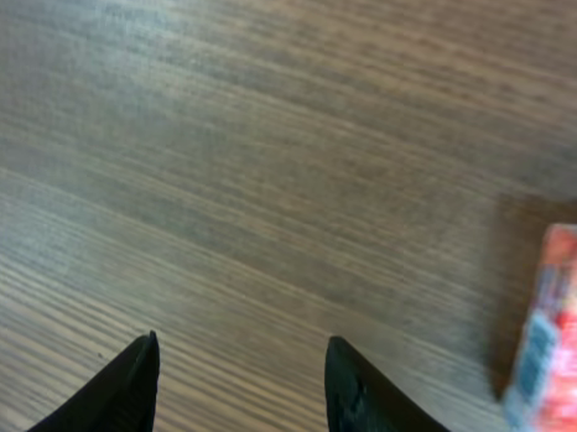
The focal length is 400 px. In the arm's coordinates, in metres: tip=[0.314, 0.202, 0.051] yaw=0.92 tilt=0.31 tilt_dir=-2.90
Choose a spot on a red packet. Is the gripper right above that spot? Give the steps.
Red packet: at (573, 393)
Spot straight below the gripper: (282, 261)
Offset right in the picture ≈ 0.090 m
Offset up in the picture ≈ -0.023 m
Picture right, in the arm's axes = (cos(yaw), sin(yaw)) = (cos(0.92), sin(0.92)) = (0.606, 0.796)
Picture up, in the arm's axes = (-sin(yaw), cos(yaw)) = (-0.796, 0.606)
Move = offset right * picture right + offset up * picture up = 0.090 * (0.606, 0.796) + (-0.023) * (-0.796, 0.606) = (0.073, 0.058) m
Target = tip + move = (0.314, 0.202) + (0.073, 0.058) = (0.387, 0.260) m
Distance to move = sqrt(0.073^2 + 0.058^2) = 0.093 m
Lined up (within 0.02 m)? 0.093 >= 0.02, so no
